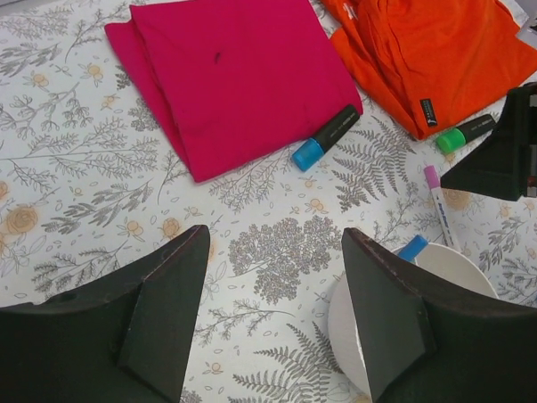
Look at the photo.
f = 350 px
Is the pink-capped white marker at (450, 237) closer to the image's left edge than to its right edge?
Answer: No.
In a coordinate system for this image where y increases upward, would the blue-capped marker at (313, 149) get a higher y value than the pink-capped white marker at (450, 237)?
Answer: Yes.
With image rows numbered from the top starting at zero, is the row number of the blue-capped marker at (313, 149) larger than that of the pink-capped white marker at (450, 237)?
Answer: No.
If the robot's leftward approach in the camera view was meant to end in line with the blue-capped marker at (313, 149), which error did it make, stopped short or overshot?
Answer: Overshot.
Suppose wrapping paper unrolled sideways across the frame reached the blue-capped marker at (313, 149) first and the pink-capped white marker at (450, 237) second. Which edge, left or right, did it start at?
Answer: Left.
